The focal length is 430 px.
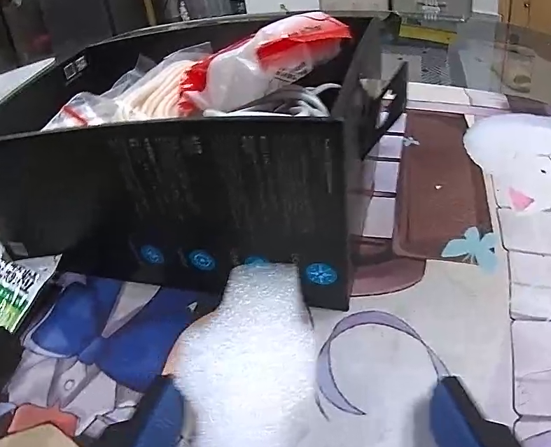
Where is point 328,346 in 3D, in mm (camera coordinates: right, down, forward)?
(18, 41, 139)

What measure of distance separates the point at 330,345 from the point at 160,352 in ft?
0.20

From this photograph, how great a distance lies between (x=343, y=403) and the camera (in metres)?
0.12

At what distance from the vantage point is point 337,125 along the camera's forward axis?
10.4 centimetres

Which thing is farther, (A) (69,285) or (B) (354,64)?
(A) (69,285)

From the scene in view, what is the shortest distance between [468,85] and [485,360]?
243 mm

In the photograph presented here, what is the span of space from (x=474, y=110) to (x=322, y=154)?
201 millimetres

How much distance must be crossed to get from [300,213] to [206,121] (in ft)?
0.12

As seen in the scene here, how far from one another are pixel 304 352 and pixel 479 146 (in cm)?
16.7

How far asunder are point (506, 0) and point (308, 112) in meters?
2.31

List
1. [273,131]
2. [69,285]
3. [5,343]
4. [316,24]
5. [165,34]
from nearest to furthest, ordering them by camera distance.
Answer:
[273,131]
[5,343]
[316,24]
[69,285]
[165,34]

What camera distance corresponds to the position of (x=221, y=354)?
4.96 inches

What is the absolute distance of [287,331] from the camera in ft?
0.43

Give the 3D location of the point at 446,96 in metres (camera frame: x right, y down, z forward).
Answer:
(0.119, -0.094, 0.281)

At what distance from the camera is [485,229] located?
173mm

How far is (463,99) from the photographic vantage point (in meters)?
0.28

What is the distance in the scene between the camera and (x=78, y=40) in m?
2.12

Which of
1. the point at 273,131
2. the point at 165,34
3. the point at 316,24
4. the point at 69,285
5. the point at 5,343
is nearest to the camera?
the point at 273,131

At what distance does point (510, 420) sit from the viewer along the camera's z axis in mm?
108

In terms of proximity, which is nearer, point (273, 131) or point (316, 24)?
point (273, 131)

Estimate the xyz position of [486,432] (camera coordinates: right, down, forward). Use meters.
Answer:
(0.046, 0.044, 0.077)

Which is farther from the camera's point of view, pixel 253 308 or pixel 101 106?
pixel 101 106

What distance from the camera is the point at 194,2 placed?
6.342 ft
